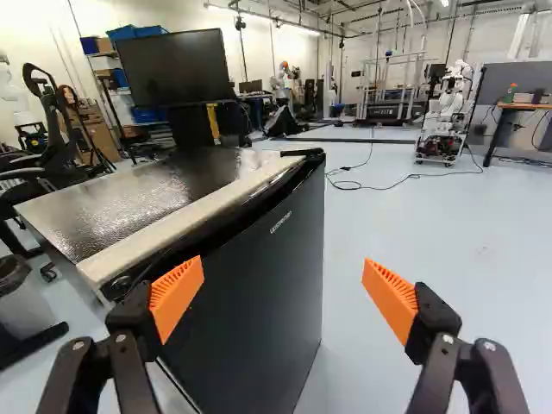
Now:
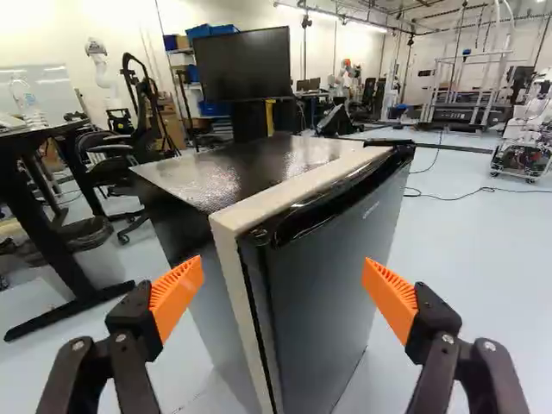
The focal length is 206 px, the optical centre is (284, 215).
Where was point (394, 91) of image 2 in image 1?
[332, 91]
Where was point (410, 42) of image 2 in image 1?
[341, 45]
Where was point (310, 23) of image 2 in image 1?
[243, 25]
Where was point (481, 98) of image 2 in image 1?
[405, 95]
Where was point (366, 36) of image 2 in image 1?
[301, 39]
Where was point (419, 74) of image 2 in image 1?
[352, 75]
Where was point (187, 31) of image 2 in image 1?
[109, 33]
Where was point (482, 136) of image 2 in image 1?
[408, 129]
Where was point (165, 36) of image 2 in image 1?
[82, 39]
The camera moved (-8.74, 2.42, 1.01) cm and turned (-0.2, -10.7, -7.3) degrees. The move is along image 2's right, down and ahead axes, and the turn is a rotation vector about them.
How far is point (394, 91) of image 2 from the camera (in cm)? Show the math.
In image 1: (332, 91)
Lens distortion: small
With the camera's turn undone = (332, 91) rotated by (0.2, 10.7, 7.3) degrees = (392, 91)
Parallax in x = 392 - 394 = -2 px, too small to triangulate
Depth by eye ≈ 747.0 cm
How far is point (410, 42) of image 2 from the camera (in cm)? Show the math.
In image 1: (341, 45)
Lens distortion: small
With the camera's turn undone = (341, 45) rotated by (0.2, 10.7, 7.3) degrees = (409, 41)
Parallax in x = 409 - 410 = -1 px, too small to triangulate
Depth by eye ≈ 712.0 cm
